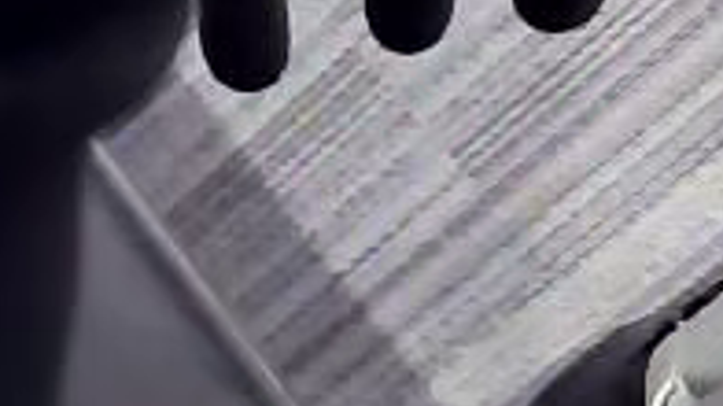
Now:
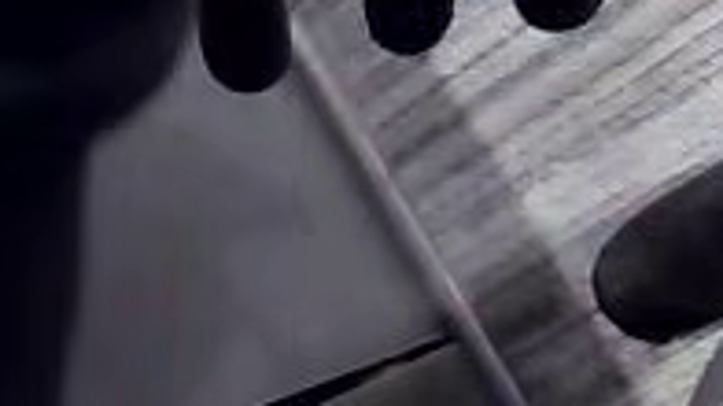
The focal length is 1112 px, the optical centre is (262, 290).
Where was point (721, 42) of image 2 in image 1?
[600, 214]
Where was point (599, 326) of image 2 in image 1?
out of view
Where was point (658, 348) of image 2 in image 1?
out of view
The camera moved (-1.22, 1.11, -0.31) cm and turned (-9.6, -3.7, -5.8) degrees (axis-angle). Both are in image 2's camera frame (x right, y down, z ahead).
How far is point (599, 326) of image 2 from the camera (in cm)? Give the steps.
In image 1: out of view, so can't triangulate
Estimated depth ≈ 60.4 cm
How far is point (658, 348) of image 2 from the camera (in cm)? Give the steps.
In image 1: out of view, so can't triangulate
Estimated depth ≈ 59.4 cm
